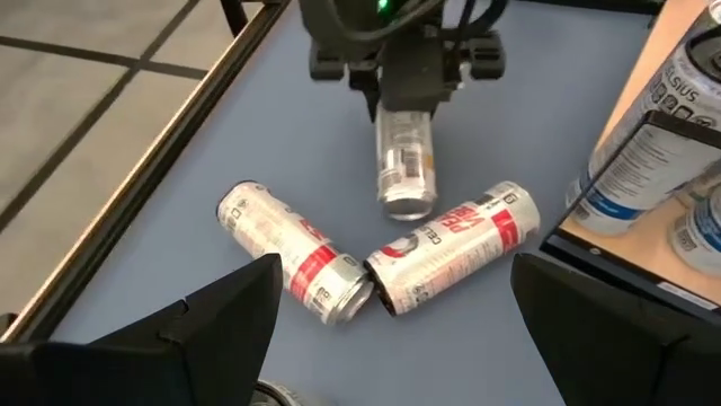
closest to fingertips between the silver can at (403, 144) and the white printed can at (661, 159): the white printed can
